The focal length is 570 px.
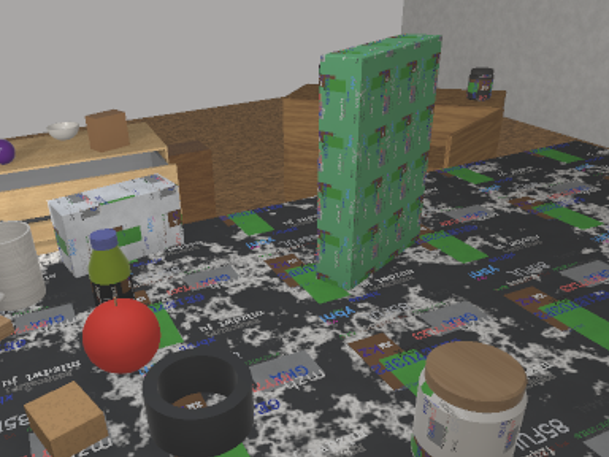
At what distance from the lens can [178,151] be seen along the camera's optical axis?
7.783 feet

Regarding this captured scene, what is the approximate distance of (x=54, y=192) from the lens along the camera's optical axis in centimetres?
134.5

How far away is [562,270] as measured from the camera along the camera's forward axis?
0.808 m

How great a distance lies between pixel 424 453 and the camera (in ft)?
1.549

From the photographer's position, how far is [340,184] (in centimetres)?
70.6

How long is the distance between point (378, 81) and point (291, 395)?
0.363 metres

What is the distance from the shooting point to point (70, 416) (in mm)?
488

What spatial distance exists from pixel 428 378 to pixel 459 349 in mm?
42

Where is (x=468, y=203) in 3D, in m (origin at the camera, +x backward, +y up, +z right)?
(-1.021, 0.040, 0.278)

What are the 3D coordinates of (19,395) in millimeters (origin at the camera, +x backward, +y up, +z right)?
(-554, -175, -299)

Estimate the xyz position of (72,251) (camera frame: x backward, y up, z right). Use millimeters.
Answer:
(-764, -31, -326)

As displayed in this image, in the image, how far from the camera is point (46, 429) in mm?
472

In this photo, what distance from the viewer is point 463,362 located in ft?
1.525

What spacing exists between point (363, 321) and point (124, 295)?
0.287 m

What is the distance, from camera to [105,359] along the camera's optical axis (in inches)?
21.80

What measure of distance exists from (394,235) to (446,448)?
1.312 ft
